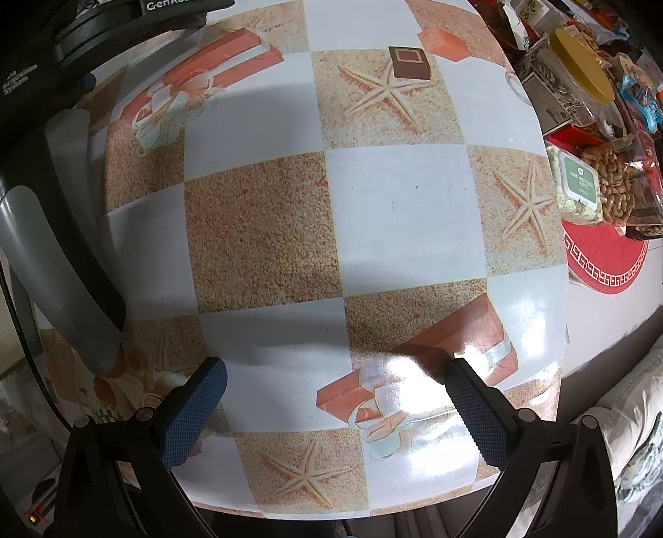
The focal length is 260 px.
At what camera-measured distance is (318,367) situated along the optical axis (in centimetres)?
10.3

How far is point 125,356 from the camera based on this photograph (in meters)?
0.106

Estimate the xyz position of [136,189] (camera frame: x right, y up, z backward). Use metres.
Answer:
(-0.101, 0.043, -0.102)

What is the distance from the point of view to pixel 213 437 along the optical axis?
10.5 cm

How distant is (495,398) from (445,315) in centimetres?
4.3

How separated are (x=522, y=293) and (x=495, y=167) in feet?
0.204

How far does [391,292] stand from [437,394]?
5.4cm

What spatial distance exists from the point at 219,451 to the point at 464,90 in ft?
0.752

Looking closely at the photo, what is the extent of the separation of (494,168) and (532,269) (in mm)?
53

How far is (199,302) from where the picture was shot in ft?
0.342

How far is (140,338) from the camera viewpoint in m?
0.105

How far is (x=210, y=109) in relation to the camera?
10.0cm

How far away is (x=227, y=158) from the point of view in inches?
3.99

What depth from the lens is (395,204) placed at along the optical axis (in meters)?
0.101

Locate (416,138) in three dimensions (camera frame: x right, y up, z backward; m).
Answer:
(0.037, 0.058, -0.100)

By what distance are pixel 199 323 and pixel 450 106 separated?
0.510ft

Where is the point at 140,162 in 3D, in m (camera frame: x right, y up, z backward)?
(-0.100, 0.058, -0.101)

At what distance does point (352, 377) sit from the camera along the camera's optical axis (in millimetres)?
103
